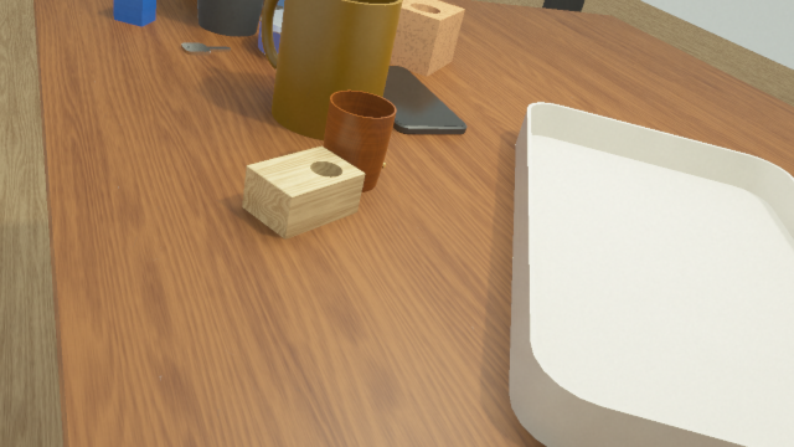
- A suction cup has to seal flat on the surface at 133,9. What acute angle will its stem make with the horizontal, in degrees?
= 0
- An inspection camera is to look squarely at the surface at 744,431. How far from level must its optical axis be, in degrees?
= 90
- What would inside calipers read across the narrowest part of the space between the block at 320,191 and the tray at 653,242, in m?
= 0.11
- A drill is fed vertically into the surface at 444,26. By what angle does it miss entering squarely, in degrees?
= 89
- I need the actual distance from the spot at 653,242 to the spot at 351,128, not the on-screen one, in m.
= 0.24
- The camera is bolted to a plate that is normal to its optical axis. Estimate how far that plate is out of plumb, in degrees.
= 31
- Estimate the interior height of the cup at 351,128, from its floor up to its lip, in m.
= 0.06
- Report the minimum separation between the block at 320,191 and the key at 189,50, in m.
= 0.24
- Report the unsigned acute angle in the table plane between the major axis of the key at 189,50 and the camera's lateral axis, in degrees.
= 33
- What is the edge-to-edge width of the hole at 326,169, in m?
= 0.02
